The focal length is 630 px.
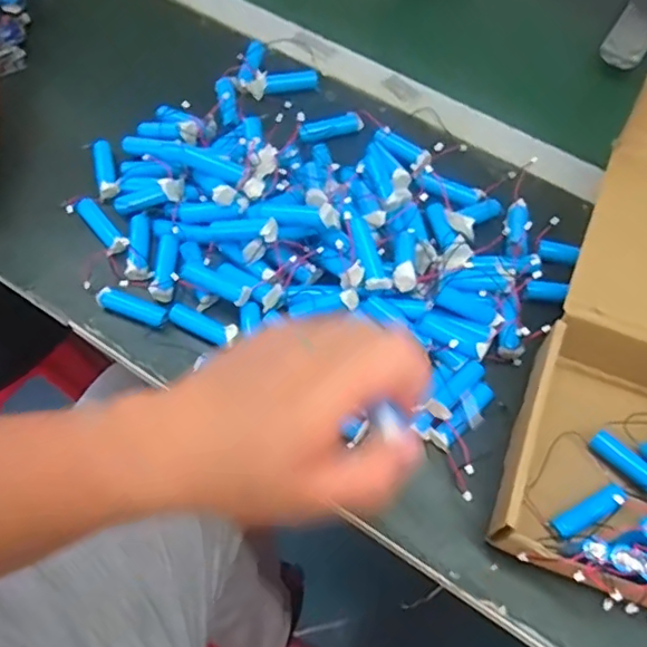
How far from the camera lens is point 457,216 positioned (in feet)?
1.48

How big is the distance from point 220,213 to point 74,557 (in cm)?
29.0

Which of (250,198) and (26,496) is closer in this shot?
(26,496)

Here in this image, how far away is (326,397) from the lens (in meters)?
0.26

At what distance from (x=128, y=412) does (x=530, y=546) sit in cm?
22.2

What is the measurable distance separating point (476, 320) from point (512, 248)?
0.07 meters

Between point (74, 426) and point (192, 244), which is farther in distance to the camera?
point (192, 244)

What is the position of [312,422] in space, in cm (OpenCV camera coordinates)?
(-0.4, 4.1, 26.0)

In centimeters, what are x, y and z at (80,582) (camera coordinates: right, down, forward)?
(-18.8, 20.1, 48.4)

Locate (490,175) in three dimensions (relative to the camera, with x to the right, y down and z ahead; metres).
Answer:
(0.135, -0.120, 0.507)

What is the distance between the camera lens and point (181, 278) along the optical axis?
1.396 ft

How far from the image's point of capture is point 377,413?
0.859 feet

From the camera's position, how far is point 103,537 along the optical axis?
494mm

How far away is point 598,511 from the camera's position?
0.38 metres

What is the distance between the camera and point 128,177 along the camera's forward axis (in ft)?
1.58

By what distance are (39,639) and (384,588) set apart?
58.3 cm

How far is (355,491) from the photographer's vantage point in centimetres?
26.5

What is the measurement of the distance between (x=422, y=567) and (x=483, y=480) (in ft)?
0.22

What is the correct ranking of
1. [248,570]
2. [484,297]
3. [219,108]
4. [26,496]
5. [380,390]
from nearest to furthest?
[380,390]
[26,496]
[484,297]
[219,108]
[248,570]

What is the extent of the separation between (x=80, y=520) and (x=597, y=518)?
0.29m

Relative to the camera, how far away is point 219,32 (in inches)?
23.51

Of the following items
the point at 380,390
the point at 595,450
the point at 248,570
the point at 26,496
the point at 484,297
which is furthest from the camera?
the point at 248,570
